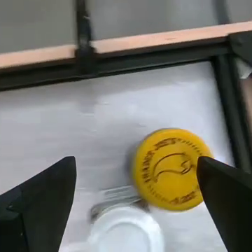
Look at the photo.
- distance from fingertips to the white-lidded jar located at (x=122, y=231)?
1. 4 in 2. 3 in 3. 9 in 4. 6 in
- 4. 6 in
